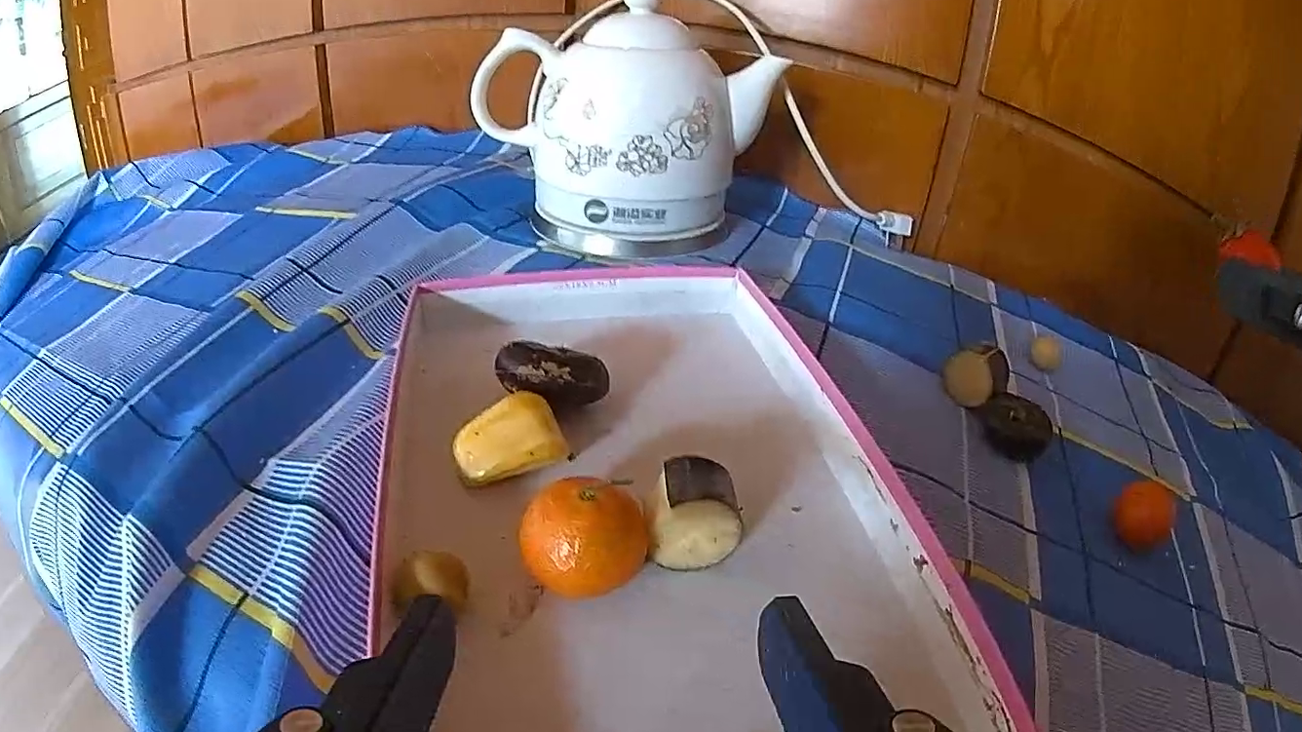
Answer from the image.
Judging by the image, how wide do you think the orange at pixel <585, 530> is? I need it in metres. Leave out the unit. 0.041
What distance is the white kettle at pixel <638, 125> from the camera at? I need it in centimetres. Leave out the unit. 34.7
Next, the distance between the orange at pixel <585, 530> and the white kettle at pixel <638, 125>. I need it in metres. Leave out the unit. 0.286
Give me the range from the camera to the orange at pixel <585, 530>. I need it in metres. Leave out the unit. 0.184
